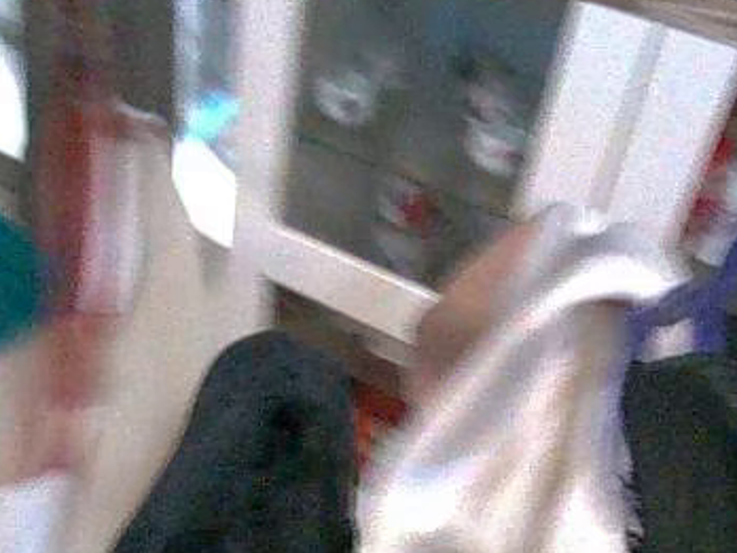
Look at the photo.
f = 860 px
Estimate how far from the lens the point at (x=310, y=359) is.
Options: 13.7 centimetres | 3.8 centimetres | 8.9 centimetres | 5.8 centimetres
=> 8.9 centimetres
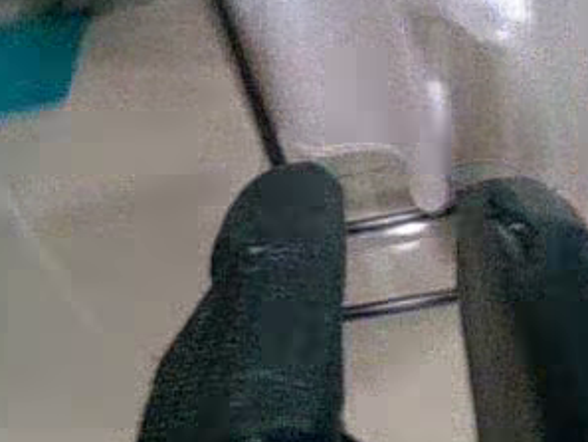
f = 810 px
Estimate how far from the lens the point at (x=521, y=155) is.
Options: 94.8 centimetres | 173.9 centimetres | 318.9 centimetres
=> 94.8 centimetres
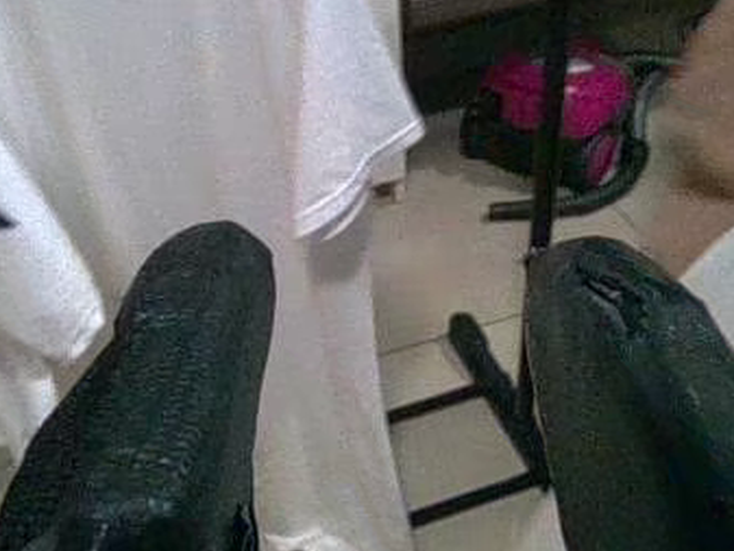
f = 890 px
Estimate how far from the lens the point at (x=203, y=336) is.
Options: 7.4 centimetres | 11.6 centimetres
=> 7.4 centimetres
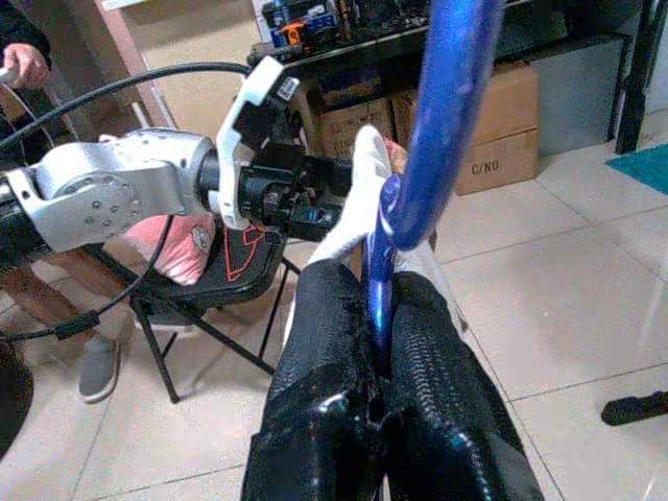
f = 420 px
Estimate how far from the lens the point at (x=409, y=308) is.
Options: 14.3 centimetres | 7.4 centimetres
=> 7.4 centimetres
